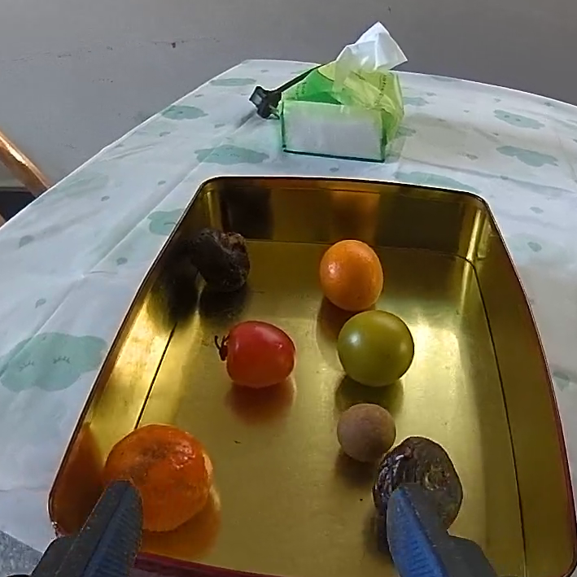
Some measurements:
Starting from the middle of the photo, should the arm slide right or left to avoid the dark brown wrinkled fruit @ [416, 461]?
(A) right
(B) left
(B)
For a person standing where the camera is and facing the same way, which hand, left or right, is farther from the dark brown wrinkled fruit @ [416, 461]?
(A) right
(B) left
(B)
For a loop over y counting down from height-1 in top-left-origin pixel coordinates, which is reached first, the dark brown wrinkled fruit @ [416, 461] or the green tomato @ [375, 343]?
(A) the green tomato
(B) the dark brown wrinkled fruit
(B)
